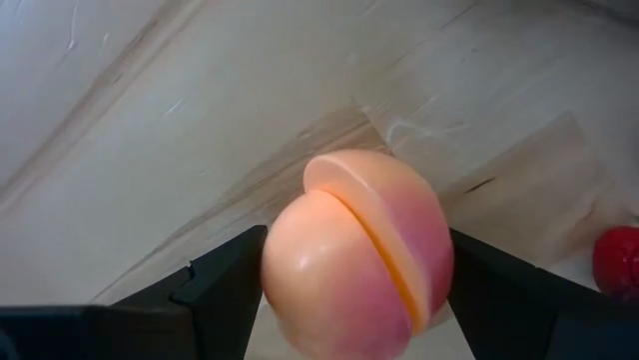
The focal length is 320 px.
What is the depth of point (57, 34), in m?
0.11
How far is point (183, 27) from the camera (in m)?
0.10
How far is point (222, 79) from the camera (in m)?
0.10
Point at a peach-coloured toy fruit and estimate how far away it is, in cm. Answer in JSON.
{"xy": [354, 251], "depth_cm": 7.9}
